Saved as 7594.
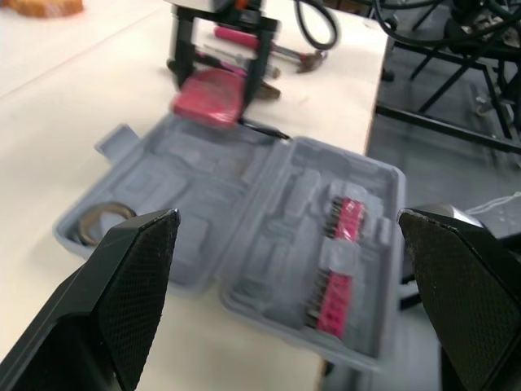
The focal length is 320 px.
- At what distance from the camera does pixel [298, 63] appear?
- around 48.3 cm
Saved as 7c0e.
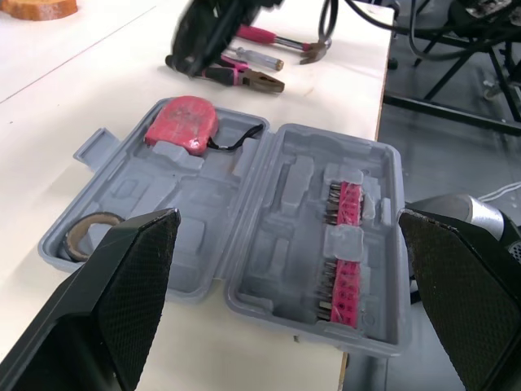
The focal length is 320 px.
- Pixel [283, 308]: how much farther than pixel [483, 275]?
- around 14.3 cm
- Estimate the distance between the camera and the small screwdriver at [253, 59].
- around 43.3 cm
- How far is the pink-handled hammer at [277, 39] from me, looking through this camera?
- around 46.7 cm
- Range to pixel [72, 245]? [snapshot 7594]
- around 22.0 cm
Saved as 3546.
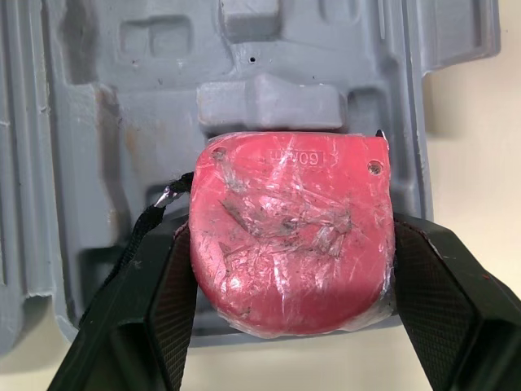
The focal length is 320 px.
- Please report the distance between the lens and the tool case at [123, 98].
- around 10.7 cm
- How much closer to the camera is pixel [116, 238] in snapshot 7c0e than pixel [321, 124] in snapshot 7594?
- 31.3 cm
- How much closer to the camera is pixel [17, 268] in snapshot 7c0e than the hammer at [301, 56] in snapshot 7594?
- 25.8 cm
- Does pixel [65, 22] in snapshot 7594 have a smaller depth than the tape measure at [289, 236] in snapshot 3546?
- no
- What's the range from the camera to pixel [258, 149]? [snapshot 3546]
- around 8.8 cm
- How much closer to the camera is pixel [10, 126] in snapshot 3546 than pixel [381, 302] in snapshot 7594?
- 13.6 cm
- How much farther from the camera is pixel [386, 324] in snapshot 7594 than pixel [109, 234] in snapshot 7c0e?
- 14.0 cm
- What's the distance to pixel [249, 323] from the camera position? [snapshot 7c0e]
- around 20.5 cm
